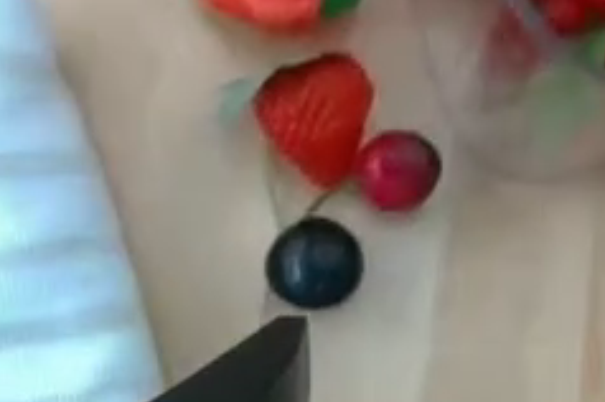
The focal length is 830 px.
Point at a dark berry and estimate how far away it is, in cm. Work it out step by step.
Position in the image: (316, 260)
Endpoints: (268, 263), (362, 263)
Apparent size = 362 − 268 = 94 px
True size ≈ 2.4 cm
Depth = focal length × true size / apparent size = 830 × 2.4 / 94 = 21.2 cm
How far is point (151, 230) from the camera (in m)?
0.228
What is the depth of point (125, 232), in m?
0.228
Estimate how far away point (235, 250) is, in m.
0.230
